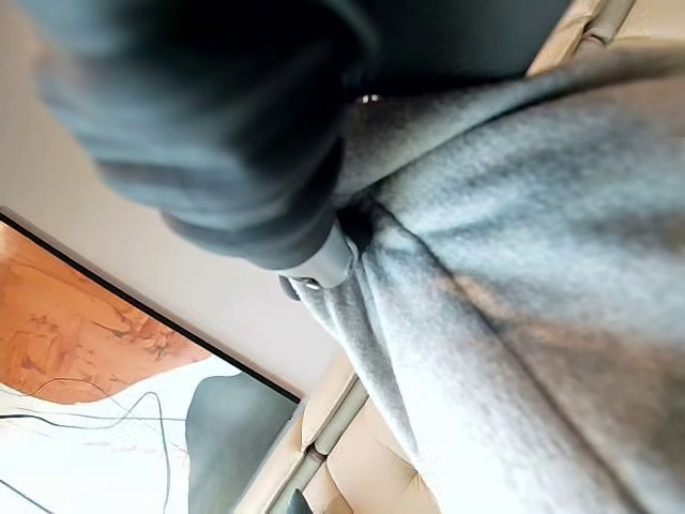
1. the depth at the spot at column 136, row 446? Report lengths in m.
1.028 m
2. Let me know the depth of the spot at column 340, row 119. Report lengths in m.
0.070 m
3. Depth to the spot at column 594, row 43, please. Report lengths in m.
0.682 m
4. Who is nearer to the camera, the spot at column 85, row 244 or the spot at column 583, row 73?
the spot at column 583, row 73
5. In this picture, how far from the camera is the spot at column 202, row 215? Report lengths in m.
0.066 m
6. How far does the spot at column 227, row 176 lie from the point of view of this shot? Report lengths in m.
0.061 m
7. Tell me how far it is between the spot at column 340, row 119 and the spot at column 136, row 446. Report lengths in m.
1.252 m
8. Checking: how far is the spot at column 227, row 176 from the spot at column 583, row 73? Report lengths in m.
0.083 m
